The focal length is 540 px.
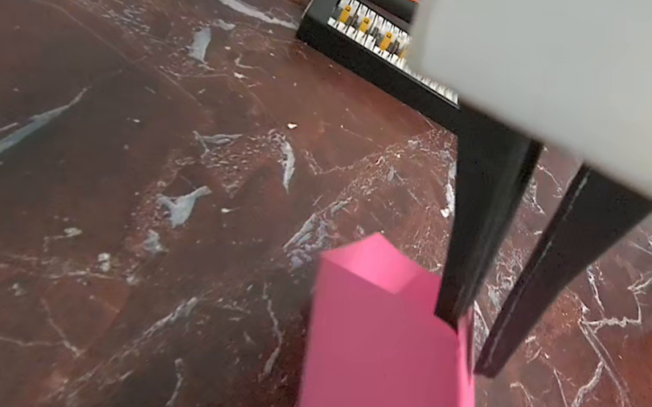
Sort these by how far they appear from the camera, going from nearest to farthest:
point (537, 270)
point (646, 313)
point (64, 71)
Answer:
point (537, 270)
point (64, 71)
point (646, 313)

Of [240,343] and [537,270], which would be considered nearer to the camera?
[537,270]

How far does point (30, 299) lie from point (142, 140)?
83mm

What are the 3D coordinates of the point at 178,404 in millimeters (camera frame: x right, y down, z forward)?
(-44, 60, 196)

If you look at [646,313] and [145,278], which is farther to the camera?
[646,313]

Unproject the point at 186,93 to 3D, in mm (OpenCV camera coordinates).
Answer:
(-65, -53, 291)

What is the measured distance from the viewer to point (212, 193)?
257 millimetres

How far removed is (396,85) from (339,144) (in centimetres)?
8.5

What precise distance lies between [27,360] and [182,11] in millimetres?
208

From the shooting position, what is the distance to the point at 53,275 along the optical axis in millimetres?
208

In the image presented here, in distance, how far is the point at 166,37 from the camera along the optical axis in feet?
1.025

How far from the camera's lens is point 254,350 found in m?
0.218

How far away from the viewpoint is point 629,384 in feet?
0.972

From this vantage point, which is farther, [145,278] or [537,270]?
[145,278]

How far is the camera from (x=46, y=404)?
0.599ft

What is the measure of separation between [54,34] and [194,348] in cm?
16.0

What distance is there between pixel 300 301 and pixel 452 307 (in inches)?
4.39

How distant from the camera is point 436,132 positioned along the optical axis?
0.376 meters

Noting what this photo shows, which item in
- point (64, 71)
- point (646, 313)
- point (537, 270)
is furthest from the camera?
point (646, 313)

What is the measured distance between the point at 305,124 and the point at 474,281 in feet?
0.657

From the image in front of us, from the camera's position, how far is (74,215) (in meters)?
0.225

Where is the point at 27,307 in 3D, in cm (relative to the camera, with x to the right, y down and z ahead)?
(-8.9, 2.9, 19.8)

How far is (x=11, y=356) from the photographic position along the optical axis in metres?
0.188
